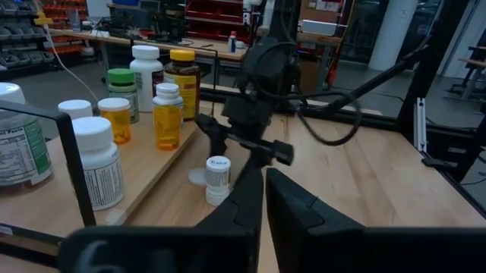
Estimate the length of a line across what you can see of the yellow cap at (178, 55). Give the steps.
Real size: about 4.5 cm
Edge pixels: (170, 55), (194, 55)
Size in the image = 194 - 170 = 24 px
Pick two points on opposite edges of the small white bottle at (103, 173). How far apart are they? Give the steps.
Real size: about 10.1 cm
Edge pixels: (90, 117), (111, 205)
Size in the image = sqrt((111 - 90)^2 + (205 - 117)^2) = 90 px
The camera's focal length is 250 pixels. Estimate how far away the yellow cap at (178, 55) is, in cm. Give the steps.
Distance from the camera = focal length * real size / size in the image = 250 * 4.5 / 24 = 46.9 cm
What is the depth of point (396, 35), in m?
4.328
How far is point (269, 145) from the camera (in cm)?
39.0
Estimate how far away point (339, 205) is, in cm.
39.3
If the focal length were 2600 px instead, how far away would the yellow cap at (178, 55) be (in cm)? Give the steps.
Distance from the camera = focal length * real size / size in the image = 2600 * 4.5 / 24 = 487.5 cm
